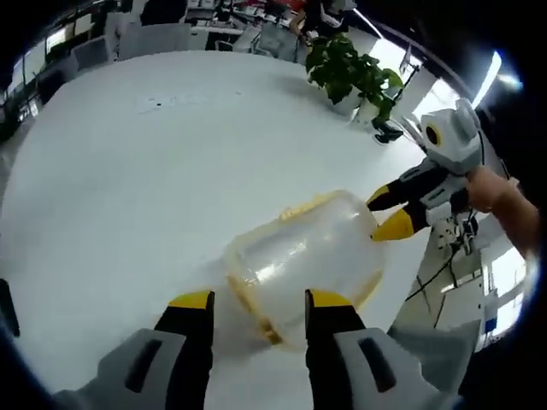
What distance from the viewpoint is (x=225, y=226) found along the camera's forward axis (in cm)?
21.4

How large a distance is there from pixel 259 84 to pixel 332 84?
9.81 inches

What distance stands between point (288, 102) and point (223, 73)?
0.792 feet

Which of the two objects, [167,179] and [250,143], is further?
[250,143]

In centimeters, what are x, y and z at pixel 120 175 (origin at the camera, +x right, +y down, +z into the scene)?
(-21.3, -4.5, 19.5)

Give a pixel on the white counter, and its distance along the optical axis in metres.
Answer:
(128,171), 0.202 metres

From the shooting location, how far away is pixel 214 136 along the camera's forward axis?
0.29 m

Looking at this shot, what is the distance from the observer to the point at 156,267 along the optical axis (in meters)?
0.16

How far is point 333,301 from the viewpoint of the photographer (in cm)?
9.1

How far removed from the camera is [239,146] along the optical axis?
0.961 feet

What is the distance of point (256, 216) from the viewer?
0.771 feet

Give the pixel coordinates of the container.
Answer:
[303, 256]

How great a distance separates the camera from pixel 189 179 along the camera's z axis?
0.753 ft

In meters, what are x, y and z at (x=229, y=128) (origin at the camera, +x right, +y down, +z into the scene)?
(-0.072, -0.145, 0.310)

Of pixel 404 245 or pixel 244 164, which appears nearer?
pixel 244 164

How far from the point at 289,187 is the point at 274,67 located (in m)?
0.74

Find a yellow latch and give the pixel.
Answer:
[256, 318]

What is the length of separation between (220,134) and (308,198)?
18.8 cm

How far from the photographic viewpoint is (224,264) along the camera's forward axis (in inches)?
7.49

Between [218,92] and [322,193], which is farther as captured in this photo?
[218,92]
